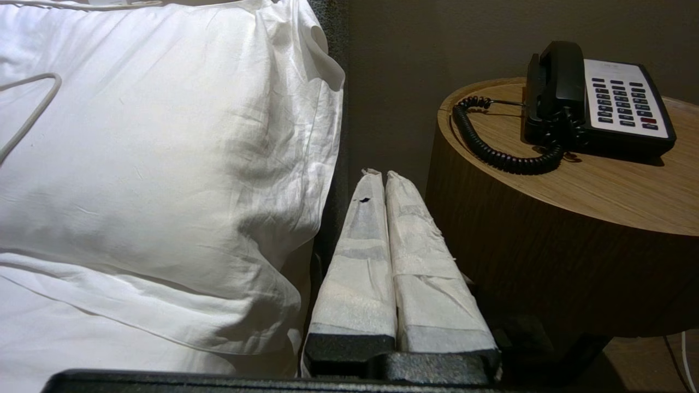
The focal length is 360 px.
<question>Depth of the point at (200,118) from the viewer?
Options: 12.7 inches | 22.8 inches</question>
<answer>12.7 inches</answer>
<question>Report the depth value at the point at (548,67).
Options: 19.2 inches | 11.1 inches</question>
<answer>19.2 inches</answer>
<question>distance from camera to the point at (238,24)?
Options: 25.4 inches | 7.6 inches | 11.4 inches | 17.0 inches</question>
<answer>17.0 inches</answer>
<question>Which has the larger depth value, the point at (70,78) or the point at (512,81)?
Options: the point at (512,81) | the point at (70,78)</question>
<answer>the point at (512,81)</answer>
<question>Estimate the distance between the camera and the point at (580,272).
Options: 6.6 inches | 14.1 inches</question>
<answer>14.1 inches</answer>
